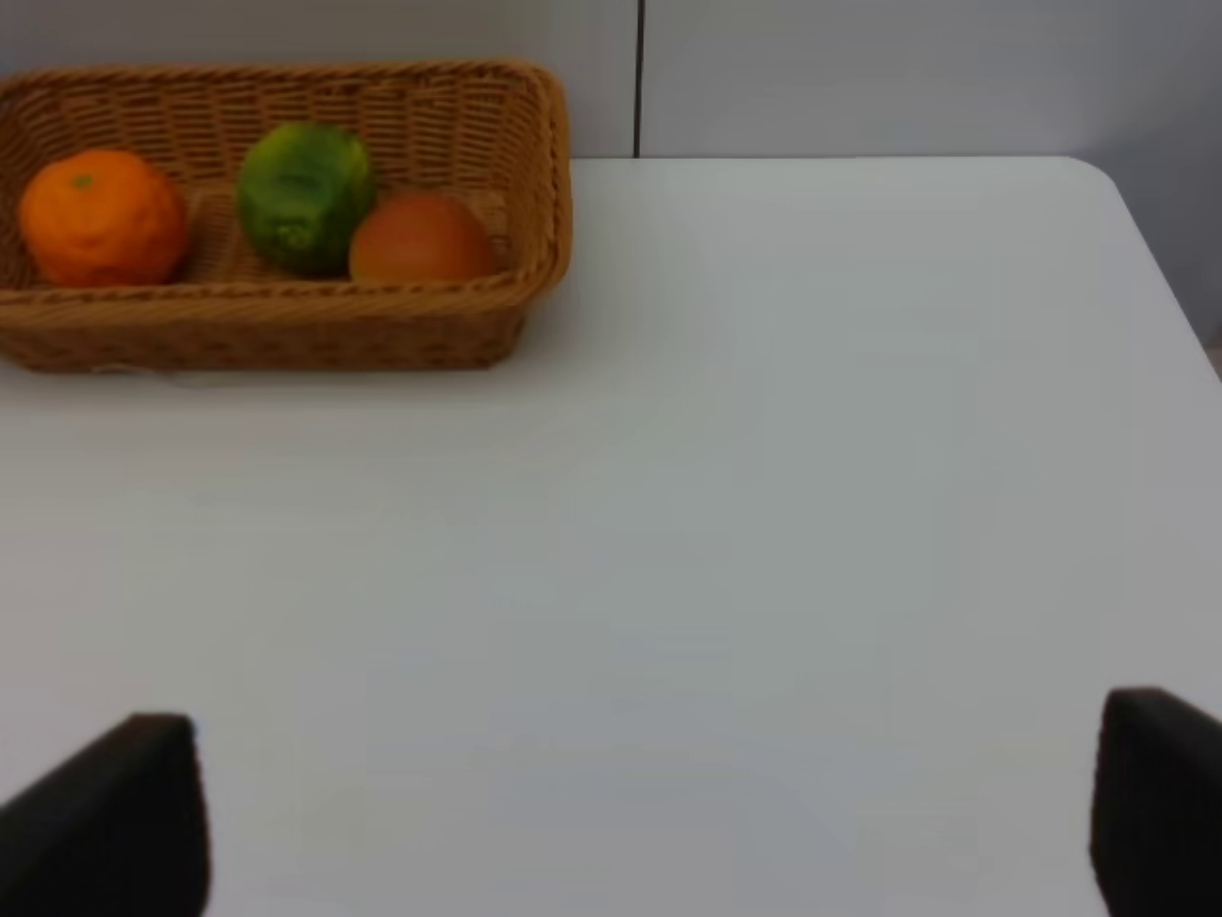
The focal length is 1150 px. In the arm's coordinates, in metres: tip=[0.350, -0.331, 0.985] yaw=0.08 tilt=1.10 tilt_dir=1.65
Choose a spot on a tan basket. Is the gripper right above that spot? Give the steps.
Tan basket: at (268, 329)
Going straight down, the gripper lands: below the image
Error right in the image ≈ -0.156 m
Error up in the image ≈ 0.329 m
Image right, in the arm's axes = (cos(yaw), sin(yaw)) = (cos(0.08), sin(0.08)) = (0.997, 0.080)
Image up, in the arm's axes = (-sin(yaw), cos(yaw)) = (-0.080, 0.997)
Move = error right * image right + error up * image up = -0.156 * (0.997, 0.080) + 0.329 * (-0.080, 0.997) = (-0.182, 0.316) m
Goal = tip + move = (0.350, -0.331) + (-0.182, 0.316) = (0.168, -0.015) m
Distance to move = sqrt((-0.182)^2 + 0.316^2) = 0.365 m
Lined up (within 0.02 m)? 0.365 >= 0.02, so no
